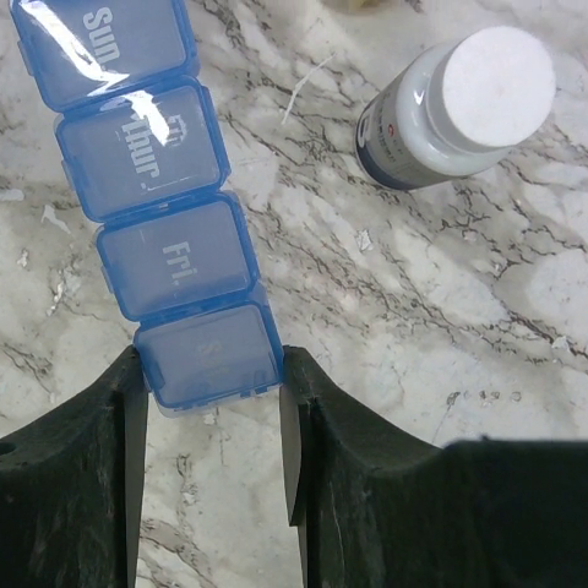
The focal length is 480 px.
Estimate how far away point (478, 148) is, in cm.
16.3
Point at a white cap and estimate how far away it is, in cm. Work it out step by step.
Pixel: (491, 88)
Edge pixels: (458, 44), (525, 138)
Size in the image = √((525 - 458)² + (138 - 44)²) = 115 px
Physical size ≈ 3.8 cm
Distance from the camera = focal length · physical size / size in the image = 480 · 3.8 / 115 = 15.9 cm
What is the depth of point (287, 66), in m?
0.236
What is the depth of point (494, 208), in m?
0.248
